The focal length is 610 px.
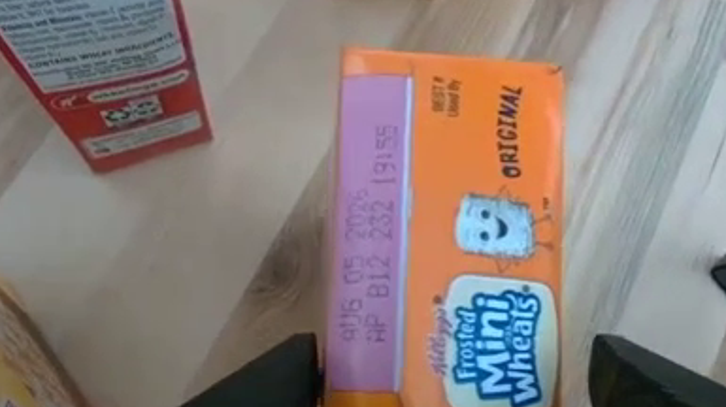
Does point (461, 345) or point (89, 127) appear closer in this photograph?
point (461, 345)

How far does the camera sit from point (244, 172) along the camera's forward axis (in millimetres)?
229

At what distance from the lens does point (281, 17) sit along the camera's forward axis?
250mm

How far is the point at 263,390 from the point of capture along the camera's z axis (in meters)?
0.079

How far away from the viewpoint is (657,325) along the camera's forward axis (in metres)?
0.233

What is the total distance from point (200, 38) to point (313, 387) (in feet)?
0.581

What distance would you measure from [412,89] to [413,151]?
12mm

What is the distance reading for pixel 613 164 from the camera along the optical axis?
25.0 cm

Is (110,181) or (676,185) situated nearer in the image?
(110,181)

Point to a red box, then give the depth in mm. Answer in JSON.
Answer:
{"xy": [72, 29], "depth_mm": 145}

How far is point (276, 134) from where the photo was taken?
0.235 meters

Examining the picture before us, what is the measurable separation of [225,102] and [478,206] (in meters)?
0.158

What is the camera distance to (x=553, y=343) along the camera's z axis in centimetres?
9.1

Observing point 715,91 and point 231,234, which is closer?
point 231,234

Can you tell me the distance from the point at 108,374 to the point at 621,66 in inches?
9.30

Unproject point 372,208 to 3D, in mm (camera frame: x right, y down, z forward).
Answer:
(2, 1, 100)

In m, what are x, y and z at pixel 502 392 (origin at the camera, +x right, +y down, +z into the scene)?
(0.021, 0.028, 0.088)

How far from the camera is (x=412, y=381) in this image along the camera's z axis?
3.48 inches
